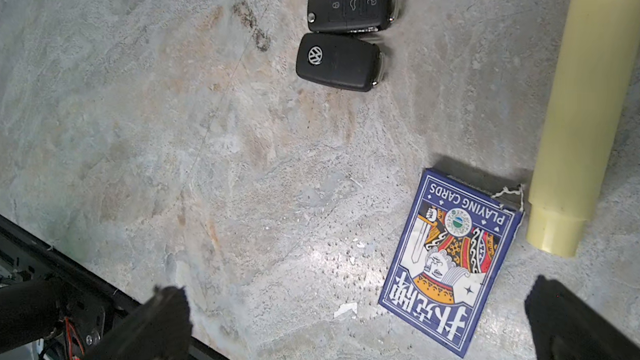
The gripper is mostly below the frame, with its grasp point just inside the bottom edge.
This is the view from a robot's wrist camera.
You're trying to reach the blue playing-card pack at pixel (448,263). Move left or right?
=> From what I can see, right.
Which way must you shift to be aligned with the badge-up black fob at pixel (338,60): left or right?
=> Going by the photo, left.
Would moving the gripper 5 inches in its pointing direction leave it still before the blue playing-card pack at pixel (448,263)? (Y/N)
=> N.
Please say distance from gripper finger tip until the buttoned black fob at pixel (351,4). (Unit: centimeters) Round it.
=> 21 centimeters away.
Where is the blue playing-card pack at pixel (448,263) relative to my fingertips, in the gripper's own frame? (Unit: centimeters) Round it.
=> The gripper should go 5 centimeters right, 6 centimeters down and 9 centimeters forward.
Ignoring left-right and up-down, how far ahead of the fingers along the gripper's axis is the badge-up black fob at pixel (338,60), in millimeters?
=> Estimated 187 millimeters.
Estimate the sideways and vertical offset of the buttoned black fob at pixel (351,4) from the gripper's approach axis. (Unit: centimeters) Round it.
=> To line the gripper up with the buttoned black fob at pixel (351,4) in its own frame, it should move 1 centimeter left and 7 centimeters up.
